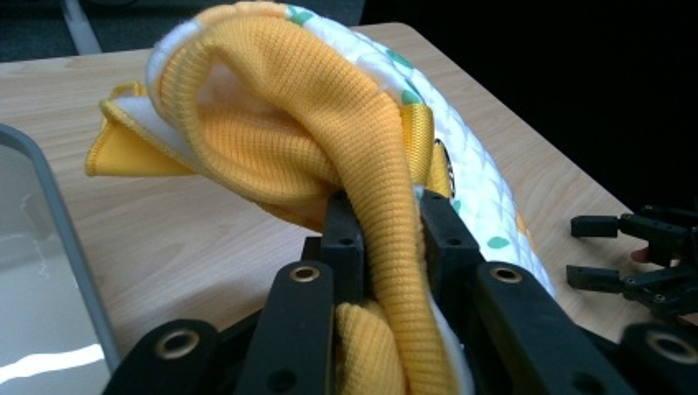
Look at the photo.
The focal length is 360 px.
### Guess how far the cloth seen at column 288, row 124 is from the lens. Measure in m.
Estimated at 0.09 meters.

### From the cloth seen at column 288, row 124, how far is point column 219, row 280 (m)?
Just about 0.18 meters.

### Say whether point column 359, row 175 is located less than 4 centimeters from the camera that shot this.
No.

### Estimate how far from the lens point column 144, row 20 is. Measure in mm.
Roughly 1433 millimeters from the viewpoint.

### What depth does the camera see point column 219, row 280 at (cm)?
25 centimeters, roughly.

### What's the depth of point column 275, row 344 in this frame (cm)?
I'd say 5 centimeters.

